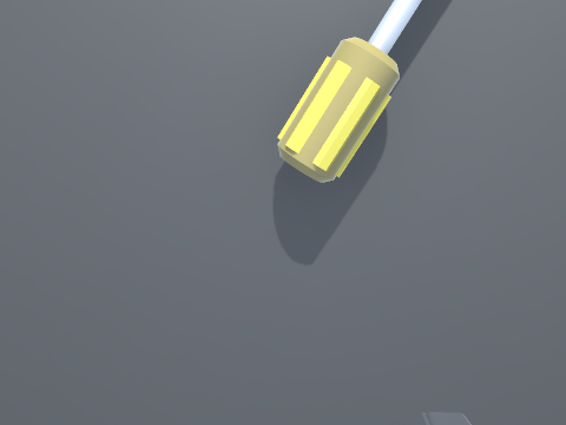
measured distance the screwdriver near (344, 99) to pixel (176, 390)	13.9 centimetres.
Distance (pixel (175, 196), pixel (538, 136))	14.1 centimetres.
pixel (278, 396) to pixel (226, 270) straight line	5.9 centimetres.
depth to pixel (538, 136)	19.6 centimetres.
sensor-to-screwdriver near (344, 99) distance	17.2 centimetres.
true distance pixel (245, 65) to pixel (112, 91)	5.1 centimetres.
pixel (226, 270) depth (from camera)	21.1 centimetres.
